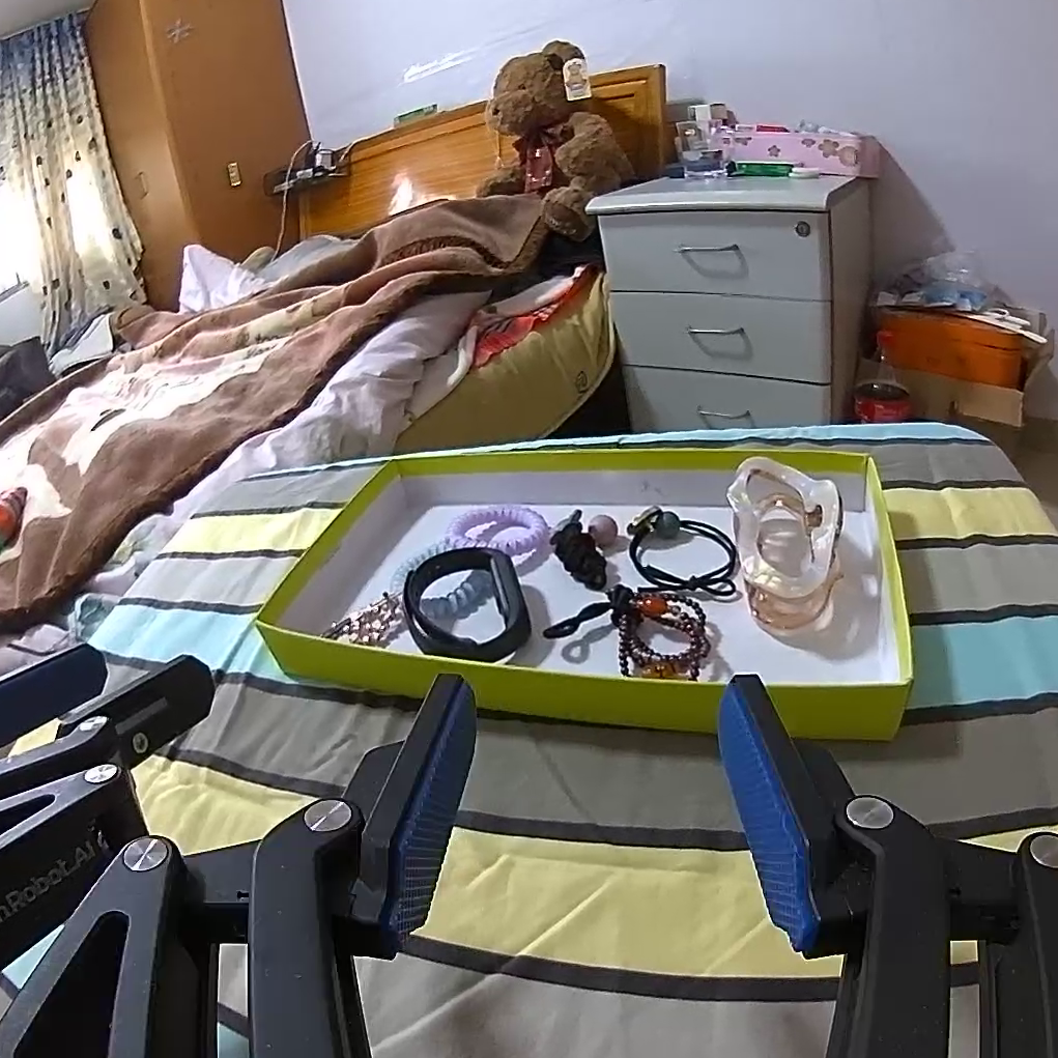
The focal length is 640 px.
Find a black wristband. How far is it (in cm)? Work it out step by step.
Pixel: (432, 638)
Edge pixels: (406, 624), (521, 592)
Apparent span = √((521 − 406)² + (624 − 592)²) = 119 px
Real span ≈ 5.2 cm
Distance from the camera = focal length × real span / apparent span = 640 × 5.2 / 119 = 28.0 cm
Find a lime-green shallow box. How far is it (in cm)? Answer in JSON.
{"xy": [864, 666], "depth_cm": 23.6}
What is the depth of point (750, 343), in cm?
97.9
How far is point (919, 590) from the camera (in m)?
0.264
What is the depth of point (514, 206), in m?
1.132
